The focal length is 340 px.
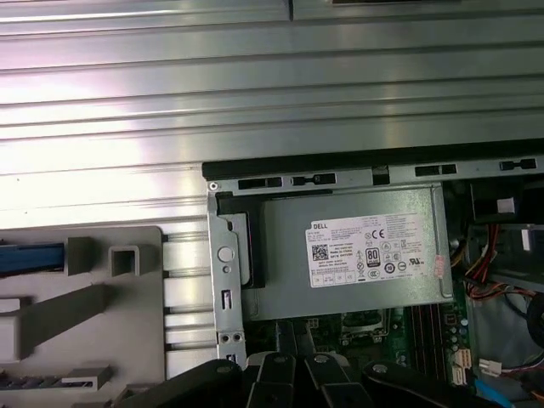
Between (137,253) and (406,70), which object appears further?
(406,70)

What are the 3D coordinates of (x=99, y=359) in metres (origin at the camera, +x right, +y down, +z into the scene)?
(-0.185, 0.161, 0.357)

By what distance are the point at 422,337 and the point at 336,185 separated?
0.778 ft

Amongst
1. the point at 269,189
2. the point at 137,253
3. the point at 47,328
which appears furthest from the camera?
the point at 137,253

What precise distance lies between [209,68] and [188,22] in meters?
0.06

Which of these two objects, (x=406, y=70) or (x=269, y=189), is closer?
(x=269, y=189)

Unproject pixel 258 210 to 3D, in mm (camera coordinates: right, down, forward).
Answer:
(-8, 1, 208)

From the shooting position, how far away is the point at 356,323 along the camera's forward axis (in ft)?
1.14

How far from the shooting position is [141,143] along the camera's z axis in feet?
1.23

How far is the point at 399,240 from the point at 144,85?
0.32m

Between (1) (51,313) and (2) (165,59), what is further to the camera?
(2) (165,59)

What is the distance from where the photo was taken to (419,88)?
0.39m

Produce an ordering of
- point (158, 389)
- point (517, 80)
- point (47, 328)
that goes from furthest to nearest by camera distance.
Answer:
point (517, 80) > point (47, 328) > point (158, 389)

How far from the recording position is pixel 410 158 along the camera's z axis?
0.692 ft

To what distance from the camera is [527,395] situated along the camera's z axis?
359mm

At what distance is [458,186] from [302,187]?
0.374 ft

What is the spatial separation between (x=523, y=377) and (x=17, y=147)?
0.61 metres

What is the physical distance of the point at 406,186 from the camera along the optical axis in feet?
0.72

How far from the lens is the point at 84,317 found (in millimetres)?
322

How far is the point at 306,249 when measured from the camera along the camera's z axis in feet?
0.71

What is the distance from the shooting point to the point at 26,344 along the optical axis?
0.23m

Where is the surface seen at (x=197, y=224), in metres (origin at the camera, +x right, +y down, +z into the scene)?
(-0.082, 0.018, 0.373)

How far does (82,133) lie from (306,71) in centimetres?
26.4
